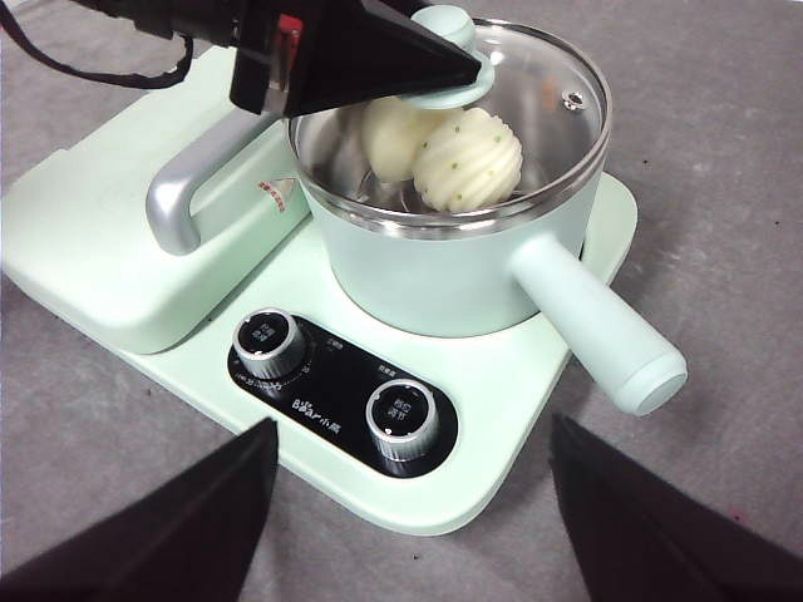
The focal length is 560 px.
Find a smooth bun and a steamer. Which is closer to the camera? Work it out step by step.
Smooth bun: at (392, 132), depth ≈ 30.6 cm
Steamer: at (439, 269), depth ≈ 25.8 cm
Comparison: 25.8 < 30.6
Closer to the camera: steamer
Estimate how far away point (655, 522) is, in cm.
7.9
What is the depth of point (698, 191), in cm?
42.7
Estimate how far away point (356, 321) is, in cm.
31.6
